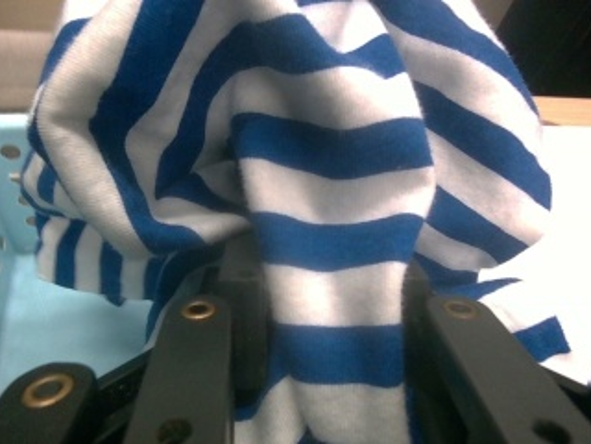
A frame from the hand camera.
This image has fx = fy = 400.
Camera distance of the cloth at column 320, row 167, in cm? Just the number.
7.9

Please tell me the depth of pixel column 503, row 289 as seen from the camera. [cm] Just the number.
9.6

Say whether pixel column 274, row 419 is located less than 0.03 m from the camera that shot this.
nope

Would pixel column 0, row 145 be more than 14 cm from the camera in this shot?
yep

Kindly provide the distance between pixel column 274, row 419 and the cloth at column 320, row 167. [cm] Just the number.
5.1

